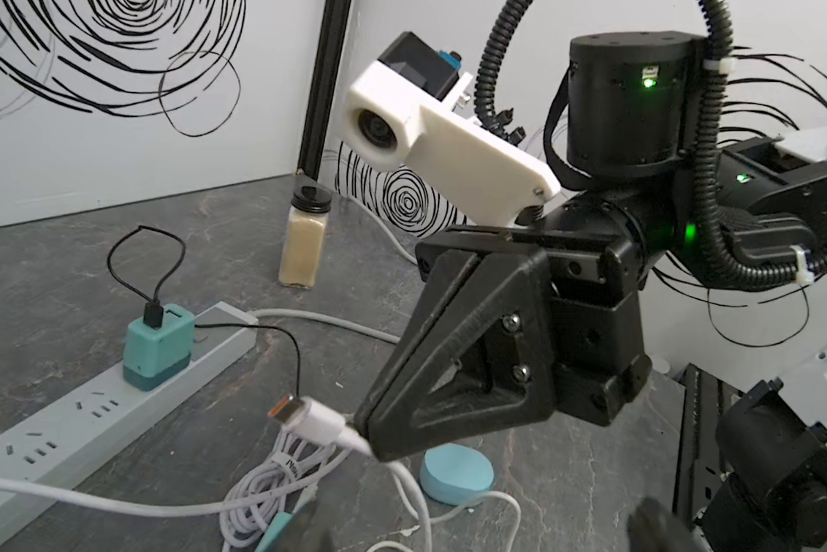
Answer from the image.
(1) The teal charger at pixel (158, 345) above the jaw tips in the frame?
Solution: Yes.
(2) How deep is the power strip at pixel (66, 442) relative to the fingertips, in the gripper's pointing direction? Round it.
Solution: Looks like 16cm.
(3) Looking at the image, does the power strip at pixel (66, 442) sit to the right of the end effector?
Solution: no
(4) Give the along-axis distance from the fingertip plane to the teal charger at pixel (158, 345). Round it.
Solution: Roughly 21cm ahead of the tips.
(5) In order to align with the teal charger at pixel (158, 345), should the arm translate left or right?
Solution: The teal charger at pixel (158, 345)? left.
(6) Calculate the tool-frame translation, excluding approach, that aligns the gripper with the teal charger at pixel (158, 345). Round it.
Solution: Move the gripper 23cm to the left and 14cm down.
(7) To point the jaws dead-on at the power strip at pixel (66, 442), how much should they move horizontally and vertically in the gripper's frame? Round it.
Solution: To center the power strip at pixel (66, 442) on the tool axis, the gripper moves 26cm to the left and 16cm down.
